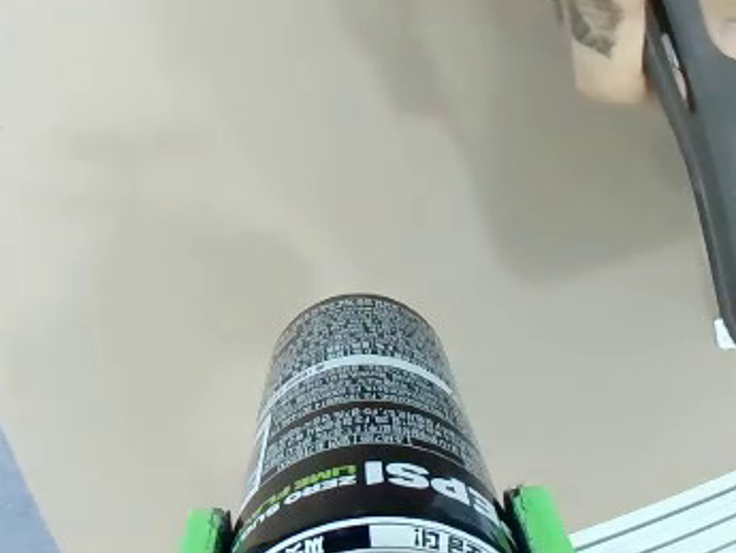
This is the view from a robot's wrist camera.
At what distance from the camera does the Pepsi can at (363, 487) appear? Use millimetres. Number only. 125
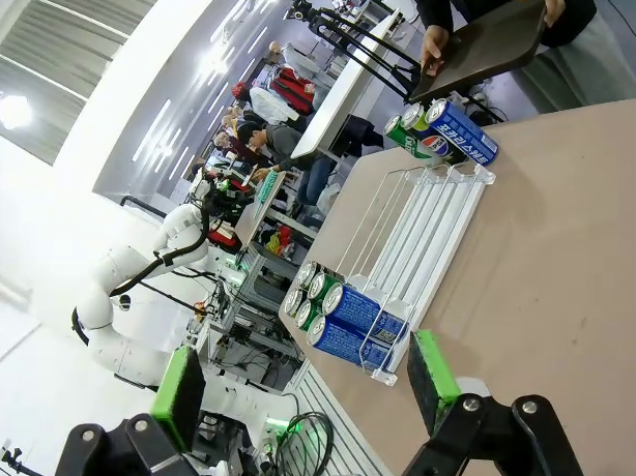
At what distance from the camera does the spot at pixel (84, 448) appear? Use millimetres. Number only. 81
